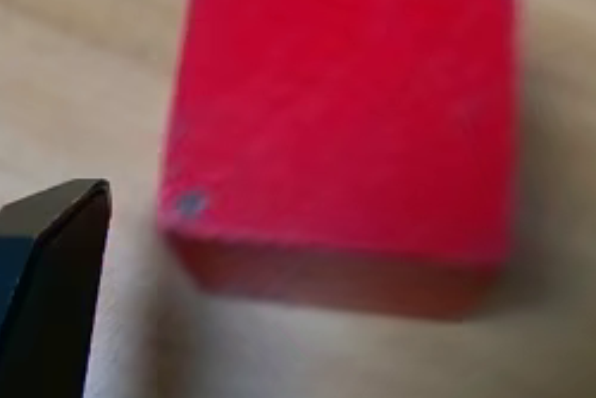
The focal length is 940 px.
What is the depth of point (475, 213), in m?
0.11
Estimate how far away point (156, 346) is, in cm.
14.5
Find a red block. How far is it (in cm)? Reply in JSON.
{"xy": [339, 172], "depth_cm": 10.9}
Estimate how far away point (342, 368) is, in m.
0.14
